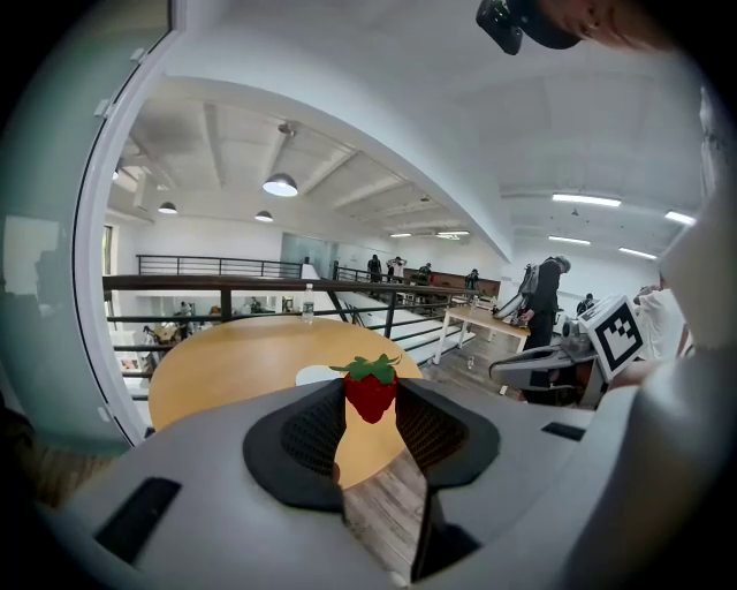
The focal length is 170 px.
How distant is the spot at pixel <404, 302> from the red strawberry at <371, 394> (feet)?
17.5 ft.
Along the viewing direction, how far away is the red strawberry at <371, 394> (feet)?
0.3 ft.
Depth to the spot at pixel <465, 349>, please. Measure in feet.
9.0 ft.
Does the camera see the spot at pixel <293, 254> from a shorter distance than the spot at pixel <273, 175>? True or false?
False.
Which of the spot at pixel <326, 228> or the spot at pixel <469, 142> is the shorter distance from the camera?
The spot at pixel <469, 142>.
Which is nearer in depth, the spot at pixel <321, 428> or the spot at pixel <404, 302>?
The spot at pixel <321, 428>.
